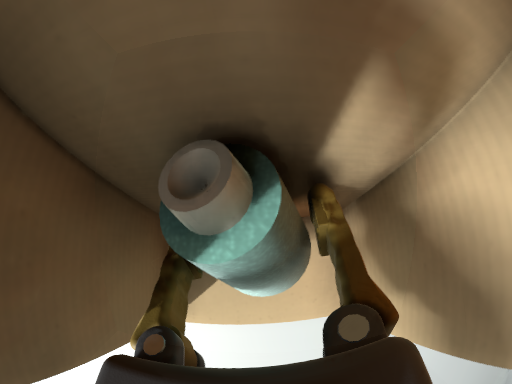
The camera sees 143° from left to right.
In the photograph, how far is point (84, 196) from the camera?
8.5 centimetres

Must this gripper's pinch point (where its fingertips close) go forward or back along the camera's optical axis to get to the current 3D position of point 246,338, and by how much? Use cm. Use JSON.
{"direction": "forward", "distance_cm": 16.3}

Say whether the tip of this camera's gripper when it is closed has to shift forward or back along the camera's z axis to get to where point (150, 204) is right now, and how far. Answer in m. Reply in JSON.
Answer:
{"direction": "forward", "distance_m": 0.021}

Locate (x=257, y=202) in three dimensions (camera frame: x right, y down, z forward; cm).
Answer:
(0.0, 0.3, 6.6)

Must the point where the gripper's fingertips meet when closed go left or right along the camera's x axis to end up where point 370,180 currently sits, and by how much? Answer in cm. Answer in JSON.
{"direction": "right", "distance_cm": 8.0}

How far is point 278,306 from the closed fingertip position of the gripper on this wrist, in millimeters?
112

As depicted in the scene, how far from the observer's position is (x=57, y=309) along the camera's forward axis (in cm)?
5.1

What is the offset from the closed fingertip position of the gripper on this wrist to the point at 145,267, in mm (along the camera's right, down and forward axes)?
(-93, 46, 14)

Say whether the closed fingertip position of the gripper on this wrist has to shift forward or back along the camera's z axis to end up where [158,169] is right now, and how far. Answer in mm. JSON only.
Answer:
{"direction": "back", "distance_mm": 35}

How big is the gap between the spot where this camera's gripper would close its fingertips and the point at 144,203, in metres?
0.09

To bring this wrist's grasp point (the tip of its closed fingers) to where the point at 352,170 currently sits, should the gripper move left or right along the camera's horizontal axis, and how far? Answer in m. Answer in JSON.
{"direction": "right", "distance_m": 0.058}

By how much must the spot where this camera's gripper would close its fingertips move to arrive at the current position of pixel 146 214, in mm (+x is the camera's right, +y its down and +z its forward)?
(-95, 2, 26)

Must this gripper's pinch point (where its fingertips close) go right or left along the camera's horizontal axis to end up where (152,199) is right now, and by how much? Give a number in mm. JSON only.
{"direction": "left", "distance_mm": 79}

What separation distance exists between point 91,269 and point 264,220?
0.10 meters

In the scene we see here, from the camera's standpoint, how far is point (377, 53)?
4.0cm

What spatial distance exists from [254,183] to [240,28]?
0.157 feet

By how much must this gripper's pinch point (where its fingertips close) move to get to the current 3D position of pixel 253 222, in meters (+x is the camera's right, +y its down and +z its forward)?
(0.000, -0.008, -0.071)

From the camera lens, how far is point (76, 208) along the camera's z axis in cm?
7.8

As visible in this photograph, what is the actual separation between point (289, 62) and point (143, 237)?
6.48 inches

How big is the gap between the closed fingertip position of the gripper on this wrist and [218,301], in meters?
0.11
